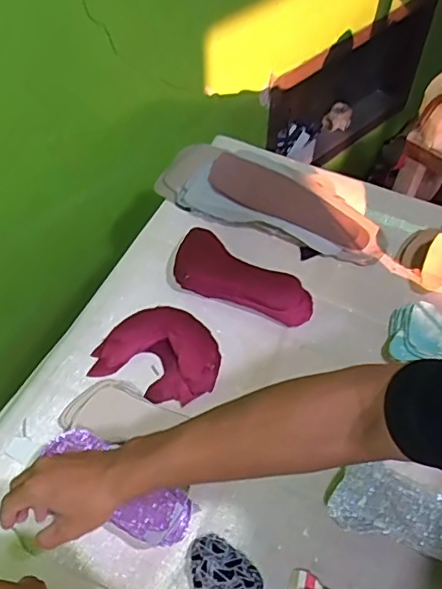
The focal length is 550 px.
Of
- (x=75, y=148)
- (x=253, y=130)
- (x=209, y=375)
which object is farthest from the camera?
(x=253, y=130)

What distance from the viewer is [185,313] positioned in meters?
0.74

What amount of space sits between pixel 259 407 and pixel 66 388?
34.8 centimetres

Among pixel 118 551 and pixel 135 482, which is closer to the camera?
pixel 135 482

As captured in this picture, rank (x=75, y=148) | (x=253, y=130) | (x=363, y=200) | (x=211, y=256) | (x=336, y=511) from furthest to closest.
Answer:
(x=253, y=130), (x=75, y=148), (x=363, y=200), (x=211, y=256), (x=336, y=511)

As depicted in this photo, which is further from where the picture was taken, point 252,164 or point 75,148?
point 75,148

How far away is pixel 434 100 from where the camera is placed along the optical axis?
1.10m

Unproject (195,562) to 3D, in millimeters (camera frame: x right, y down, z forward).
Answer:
(-27, 281, 556)

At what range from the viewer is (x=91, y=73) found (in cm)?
95.1

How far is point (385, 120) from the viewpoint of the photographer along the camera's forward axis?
5.415 ft

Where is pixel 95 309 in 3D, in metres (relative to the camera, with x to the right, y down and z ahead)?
(-0.174, 0.022, 0.759)

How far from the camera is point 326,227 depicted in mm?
816

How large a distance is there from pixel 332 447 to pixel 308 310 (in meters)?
0.36

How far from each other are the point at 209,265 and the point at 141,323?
122mm

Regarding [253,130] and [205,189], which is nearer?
[205,189]

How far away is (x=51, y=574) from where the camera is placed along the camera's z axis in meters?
0.55

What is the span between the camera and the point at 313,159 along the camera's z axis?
1617 millimetres

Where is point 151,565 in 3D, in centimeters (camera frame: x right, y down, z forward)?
(-7.5, 29.1, 57.1)

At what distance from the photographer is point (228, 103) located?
3.860 ft

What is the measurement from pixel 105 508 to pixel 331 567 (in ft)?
0.88

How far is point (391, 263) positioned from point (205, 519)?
0.44m

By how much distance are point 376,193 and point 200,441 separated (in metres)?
0.57

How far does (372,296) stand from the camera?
0.77m
